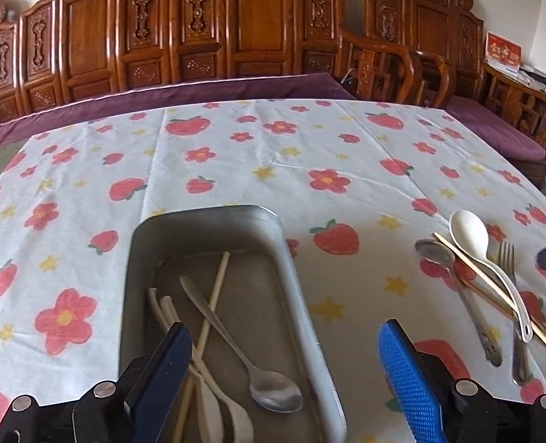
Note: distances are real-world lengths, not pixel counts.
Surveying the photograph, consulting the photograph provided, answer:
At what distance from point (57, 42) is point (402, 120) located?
132.6 centimetres

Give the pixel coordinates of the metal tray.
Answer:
(313, 352)

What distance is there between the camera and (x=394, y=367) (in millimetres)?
92

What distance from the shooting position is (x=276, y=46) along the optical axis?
1.120 m

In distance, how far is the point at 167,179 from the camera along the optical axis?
1.284 feet

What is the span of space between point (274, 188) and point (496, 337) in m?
0.298

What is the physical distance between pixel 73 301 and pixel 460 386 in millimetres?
299

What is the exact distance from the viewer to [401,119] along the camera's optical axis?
0.608 m

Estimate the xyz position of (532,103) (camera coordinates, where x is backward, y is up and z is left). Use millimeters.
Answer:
(-957, 556, -1132)

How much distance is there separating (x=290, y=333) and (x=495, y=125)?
1.225 metres

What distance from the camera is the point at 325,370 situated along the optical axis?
158mm

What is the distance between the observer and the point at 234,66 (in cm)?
113.6

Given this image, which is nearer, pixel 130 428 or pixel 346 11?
pixel 130 428

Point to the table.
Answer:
(236, 153)

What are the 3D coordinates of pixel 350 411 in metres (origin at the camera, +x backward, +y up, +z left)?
(-0.187, -0.133, -0.054)

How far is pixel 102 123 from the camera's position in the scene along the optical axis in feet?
1.807

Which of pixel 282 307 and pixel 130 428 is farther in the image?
pixel 282 307

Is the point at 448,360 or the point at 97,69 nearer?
the point at 448,360

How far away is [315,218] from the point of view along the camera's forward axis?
1.126 feet
